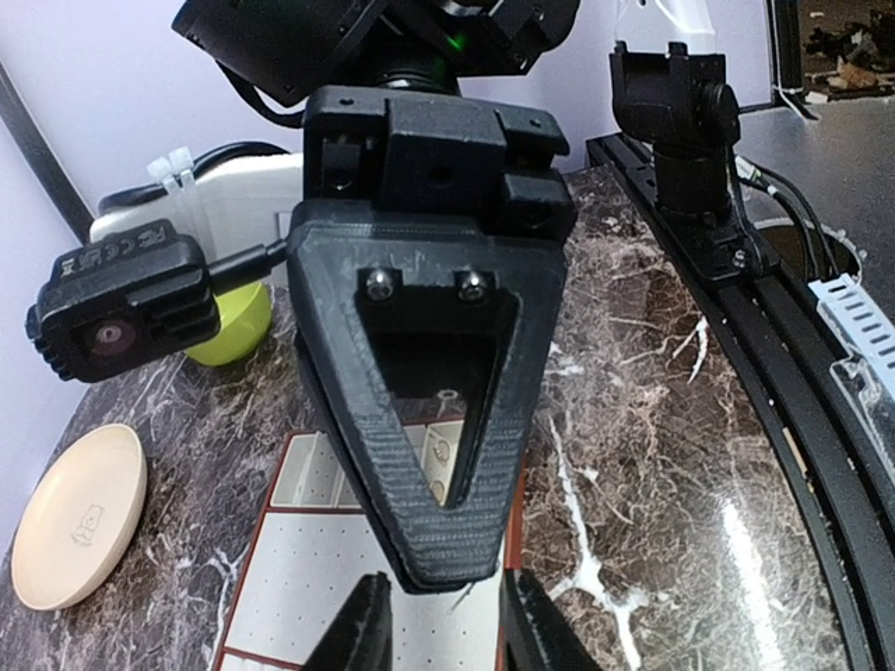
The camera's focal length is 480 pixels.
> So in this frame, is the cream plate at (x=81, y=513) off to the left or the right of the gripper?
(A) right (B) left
(B)
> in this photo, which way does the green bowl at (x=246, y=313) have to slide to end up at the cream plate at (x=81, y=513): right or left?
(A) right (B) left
(B)
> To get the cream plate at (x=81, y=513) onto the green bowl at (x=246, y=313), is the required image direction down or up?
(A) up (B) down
(A)
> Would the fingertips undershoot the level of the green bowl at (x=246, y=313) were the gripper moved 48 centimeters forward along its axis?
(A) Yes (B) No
(B)
